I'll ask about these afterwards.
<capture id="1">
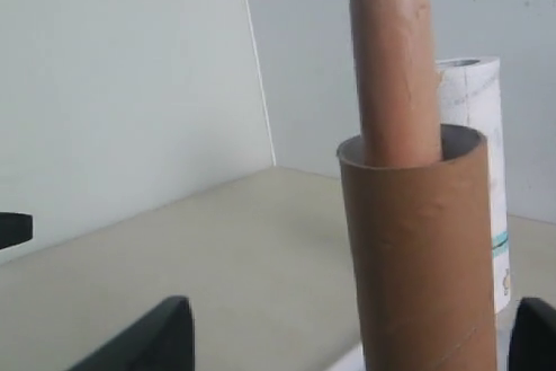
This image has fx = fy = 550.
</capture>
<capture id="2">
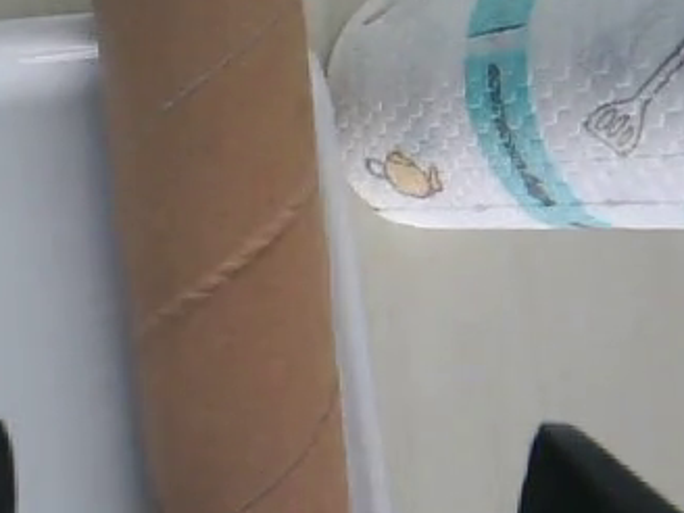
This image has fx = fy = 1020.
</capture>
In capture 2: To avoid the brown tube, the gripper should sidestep right.
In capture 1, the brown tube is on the right.
